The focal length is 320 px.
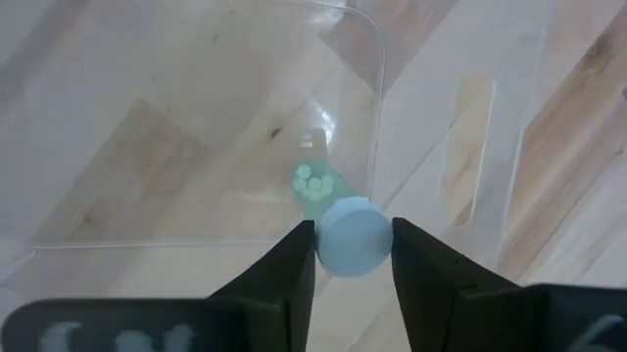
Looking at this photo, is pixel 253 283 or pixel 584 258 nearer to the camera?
pixel 253 283

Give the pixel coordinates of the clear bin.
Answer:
(377, 98)

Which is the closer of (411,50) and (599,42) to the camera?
(411,50)

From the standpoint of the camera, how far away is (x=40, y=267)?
14.6cm

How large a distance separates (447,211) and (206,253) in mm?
144

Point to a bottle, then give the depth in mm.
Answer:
(353,238), 104 mm

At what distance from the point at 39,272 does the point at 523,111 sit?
0.900 ft

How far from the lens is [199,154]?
0.153 metres

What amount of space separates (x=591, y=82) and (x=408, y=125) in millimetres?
131

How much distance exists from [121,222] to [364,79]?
13.9 centimetres

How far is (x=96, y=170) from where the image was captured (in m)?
0.143

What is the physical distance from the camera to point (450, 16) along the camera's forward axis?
16.8cm

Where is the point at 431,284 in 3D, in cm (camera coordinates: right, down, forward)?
(2.7, 2.4, 7.3)

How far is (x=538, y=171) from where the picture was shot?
0.208 metres

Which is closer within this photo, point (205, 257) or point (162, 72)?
point (162, 72)

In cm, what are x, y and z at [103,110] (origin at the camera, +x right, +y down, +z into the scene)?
(-9.3, -3.0, 13.8)

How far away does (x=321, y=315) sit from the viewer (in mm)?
192

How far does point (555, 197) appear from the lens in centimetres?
21.7

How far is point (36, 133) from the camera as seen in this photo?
134 mm
